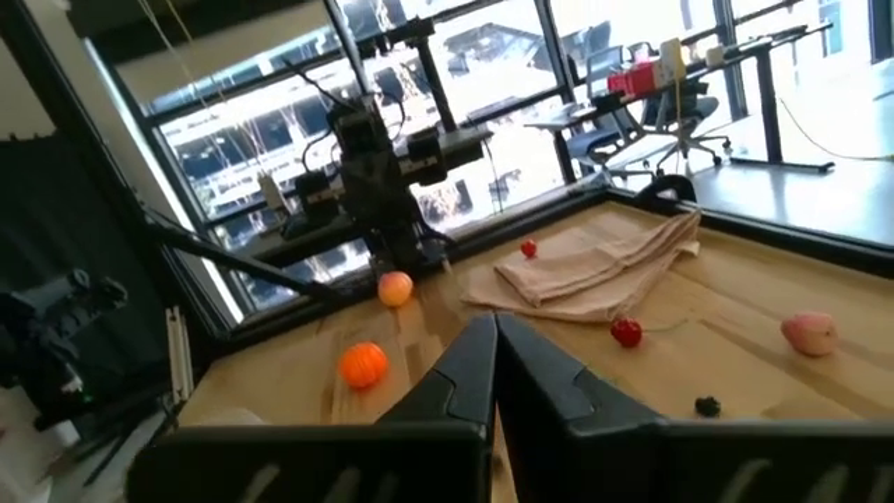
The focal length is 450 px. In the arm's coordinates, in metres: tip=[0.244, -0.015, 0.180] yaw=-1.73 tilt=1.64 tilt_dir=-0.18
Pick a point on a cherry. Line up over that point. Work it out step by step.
Cherry: pixel (625, 326)
Going straight down, the gripper lands: below the image
Offset right in the image ≈ 0.090 m
Offset up in the image ≈ 0.269 m
Image right, in the arm's axes = (cos(yaw), sin(yaw)) = (cos(-1.73), sin(-1.73)) = (-0.159, -0.987)
Image up, in the arm's axes = (-sin(yaw), cos(yaw)) = (0.987, -0.159)
Move = offset right × image right + offset up × image up = 0.090 × (-0.159, -0.987) + 0.269 × (0.987, -0.159) = (0.251, -0.132) m
Target = tip + move = (0.244, -0.015) + (0.251, -0.132) = (0.495, -0.147) m
Length of the move = √(0.251² + (-0.132)²) = 0.284 m
Lined up already (within 0.02 m)? 0.284 ≥ 0.02, so no
